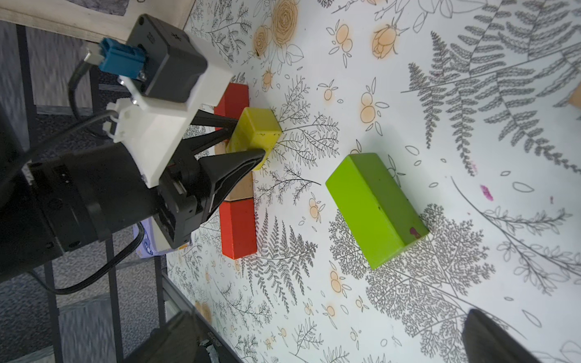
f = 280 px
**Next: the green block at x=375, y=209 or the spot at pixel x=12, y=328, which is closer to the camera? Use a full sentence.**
Depth-wise, of the green block at x=375, y=209 and the spot at pixel x=12, y=328, the nearer is the green block at x=375, y=209.

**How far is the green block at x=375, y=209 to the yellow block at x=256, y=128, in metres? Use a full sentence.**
The green block at x=375, y=209 and the yellow block at x=256, y=128 are 0.147 metres apart.

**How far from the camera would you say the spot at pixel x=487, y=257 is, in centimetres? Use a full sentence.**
Relative to the camera, the spot at pixel x=487, y=257 sits at a depth of 13.6 centimetres.

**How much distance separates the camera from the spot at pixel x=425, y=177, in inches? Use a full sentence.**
In camera coordinates, the spot at pixel x=425, y=177 has a depth of 6.2 inches.

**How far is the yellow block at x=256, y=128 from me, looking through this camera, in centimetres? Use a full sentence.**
The yellow block at x=256, y=128 has a depth from the camera of 26.2 centimetres.

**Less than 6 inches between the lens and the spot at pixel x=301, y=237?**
Nope.

